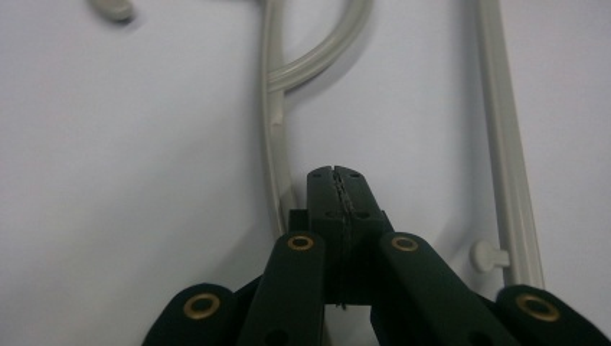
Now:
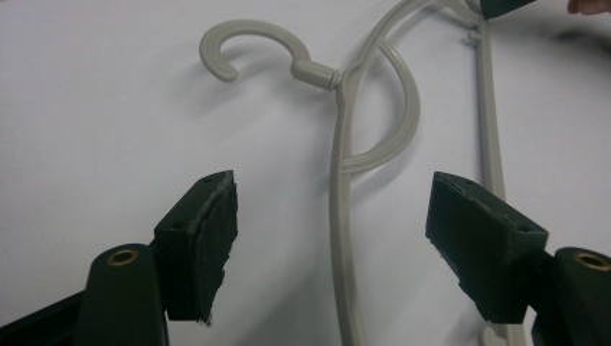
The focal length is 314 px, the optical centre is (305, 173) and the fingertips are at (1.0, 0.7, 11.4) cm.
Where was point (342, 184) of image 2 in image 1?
[267, 106]
